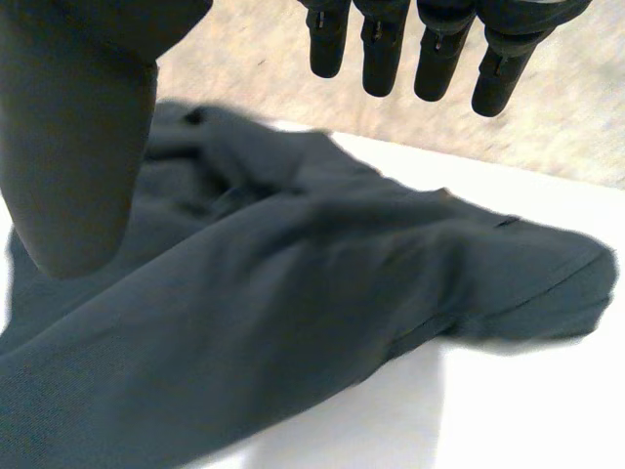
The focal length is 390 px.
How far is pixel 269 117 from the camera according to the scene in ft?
2.543
